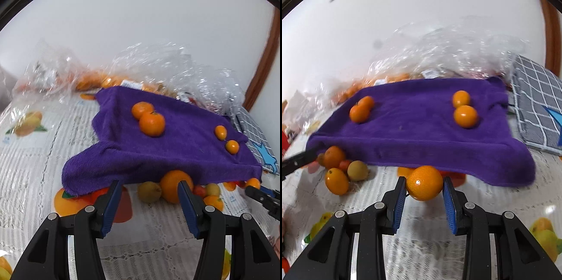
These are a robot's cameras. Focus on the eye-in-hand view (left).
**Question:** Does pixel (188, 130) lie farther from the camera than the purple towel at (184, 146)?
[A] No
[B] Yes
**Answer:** [B] Yes

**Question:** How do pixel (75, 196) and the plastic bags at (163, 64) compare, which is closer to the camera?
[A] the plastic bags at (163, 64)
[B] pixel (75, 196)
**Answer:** [B] pixel (75, 196)

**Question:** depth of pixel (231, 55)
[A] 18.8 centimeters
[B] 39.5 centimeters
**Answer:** [B] 39.5 centimeters

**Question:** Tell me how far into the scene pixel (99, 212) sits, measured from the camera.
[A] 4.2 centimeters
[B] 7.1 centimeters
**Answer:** [B] 7.1 centimeters

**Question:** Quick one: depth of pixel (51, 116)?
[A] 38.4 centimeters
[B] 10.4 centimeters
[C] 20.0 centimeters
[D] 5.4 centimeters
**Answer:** [C] 20.0 centimeters

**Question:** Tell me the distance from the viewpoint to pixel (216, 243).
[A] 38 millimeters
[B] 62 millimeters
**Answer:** [A] 38 millimeters

